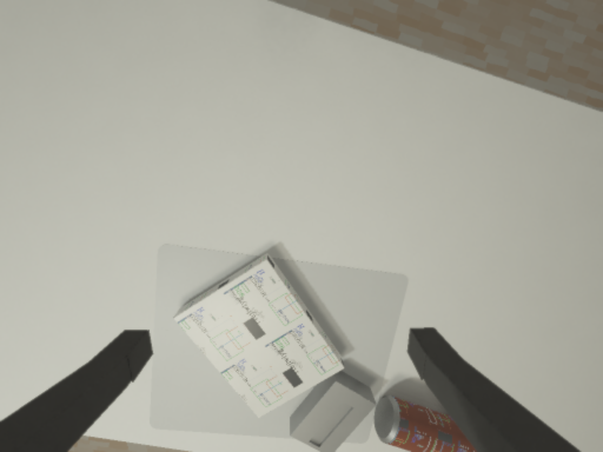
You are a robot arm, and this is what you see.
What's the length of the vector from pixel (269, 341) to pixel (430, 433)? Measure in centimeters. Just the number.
22.7
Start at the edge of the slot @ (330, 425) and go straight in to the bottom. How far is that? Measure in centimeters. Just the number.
0.4
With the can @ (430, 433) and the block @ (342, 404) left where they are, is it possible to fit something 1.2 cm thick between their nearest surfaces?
Yep
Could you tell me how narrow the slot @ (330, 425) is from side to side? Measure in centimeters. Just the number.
1.7
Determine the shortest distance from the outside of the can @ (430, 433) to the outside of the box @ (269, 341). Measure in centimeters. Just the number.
7.8
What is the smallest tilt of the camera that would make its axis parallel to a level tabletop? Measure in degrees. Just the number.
76
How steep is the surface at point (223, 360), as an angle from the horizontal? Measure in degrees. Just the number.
0
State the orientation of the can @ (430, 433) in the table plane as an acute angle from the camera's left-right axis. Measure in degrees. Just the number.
24
